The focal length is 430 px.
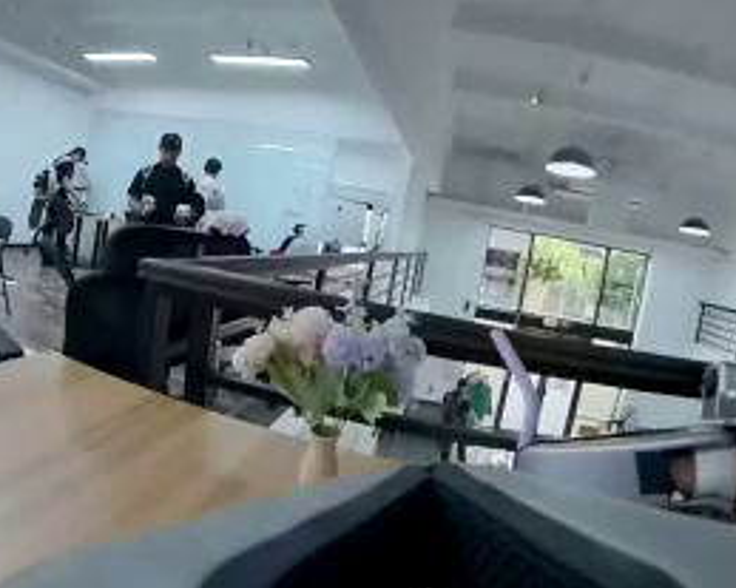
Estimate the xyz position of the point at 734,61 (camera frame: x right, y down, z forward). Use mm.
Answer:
(3951, -2540, 3255)

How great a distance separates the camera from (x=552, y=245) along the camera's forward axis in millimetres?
6129

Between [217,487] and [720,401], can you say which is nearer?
[720,401]

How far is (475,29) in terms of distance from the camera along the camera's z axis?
4.15 m

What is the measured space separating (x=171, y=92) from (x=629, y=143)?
22.227ft

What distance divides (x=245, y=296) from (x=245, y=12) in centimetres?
530.6

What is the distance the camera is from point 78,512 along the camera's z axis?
49.9cm

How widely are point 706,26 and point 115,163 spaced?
7450 mm

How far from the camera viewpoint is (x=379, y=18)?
1.87 meters

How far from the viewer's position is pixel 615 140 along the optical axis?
5.53m

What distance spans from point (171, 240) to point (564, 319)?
20.554ft

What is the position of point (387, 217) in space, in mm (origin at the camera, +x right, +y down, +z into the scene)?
(250, -1005, 5520)

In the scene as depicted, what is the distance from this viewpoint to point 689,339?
6180 mm

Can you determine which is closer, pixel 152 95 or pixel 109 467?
pixel 109 467

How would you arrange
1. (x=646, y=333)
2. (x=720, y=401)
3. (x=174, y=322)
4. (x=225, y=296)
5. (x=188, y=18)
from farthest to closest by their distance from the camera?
(x=646, y=333) > (x=188, y=18) > (x=174, y=322) > (x=225, y=296) > (x=720, y=401)

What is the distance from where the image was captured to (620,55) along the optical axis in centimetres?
374.5

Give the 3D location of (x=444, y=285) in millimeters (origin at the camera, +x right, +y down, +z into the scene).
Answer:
(1139, -124, 6298)

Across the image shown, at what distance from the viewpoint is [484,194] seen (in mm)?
6108

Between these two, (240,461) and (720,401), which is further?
(240,461)

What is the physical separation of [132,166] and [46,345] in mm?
3495

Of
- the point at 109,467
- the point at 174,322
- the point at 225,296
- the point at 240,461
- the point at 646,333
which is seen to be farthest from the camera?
the point at 646,333

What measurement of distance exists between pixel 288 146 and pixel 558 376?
5346mm

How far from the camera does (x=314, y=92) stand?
17.670 feet
